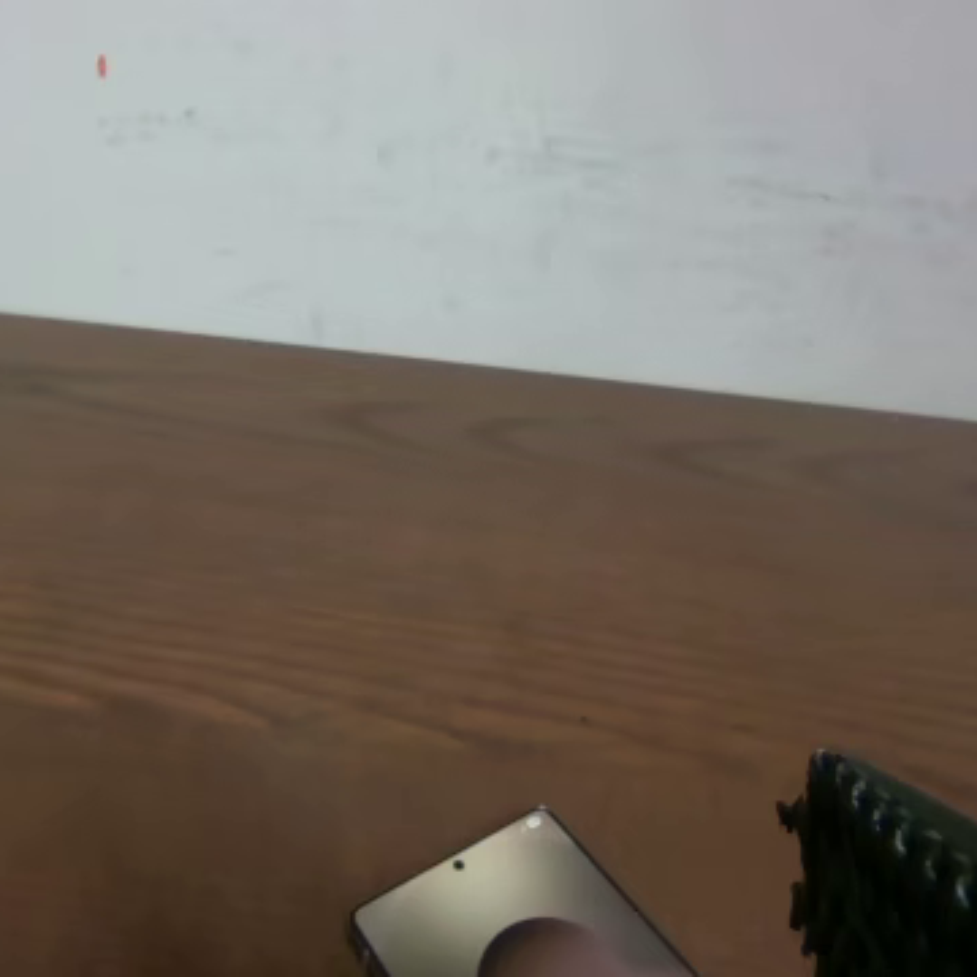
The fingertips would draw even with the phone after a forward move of 10 cm.
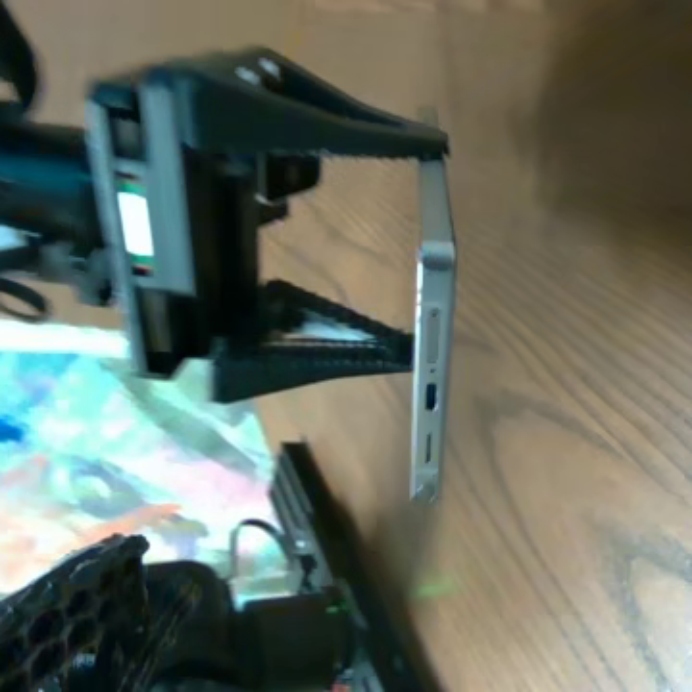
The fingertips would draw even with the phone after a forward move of 8 cm.
